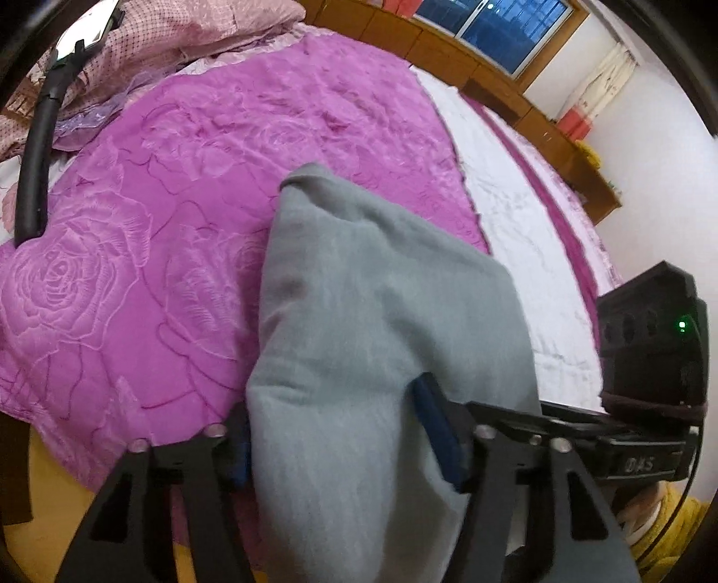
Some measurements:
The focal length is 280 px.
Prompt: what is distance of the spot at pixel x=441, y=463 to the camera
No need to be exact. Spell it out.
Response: Eight centimetres.

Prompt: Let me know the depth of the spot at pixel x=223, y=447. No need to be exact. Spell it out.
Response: Seven centimetres.

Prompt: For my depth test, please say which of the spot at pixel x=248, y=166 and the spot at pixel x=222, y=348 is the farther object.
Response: The spot at pixel x=248, y=166.

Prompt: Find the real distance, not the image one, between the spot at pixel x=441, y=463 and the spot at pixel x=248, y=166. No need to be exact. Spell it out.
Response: Twenty-one centimetres.

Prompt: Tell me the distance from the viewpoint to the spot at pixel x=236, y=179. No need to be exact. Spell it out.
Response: Sixteen centimetres.

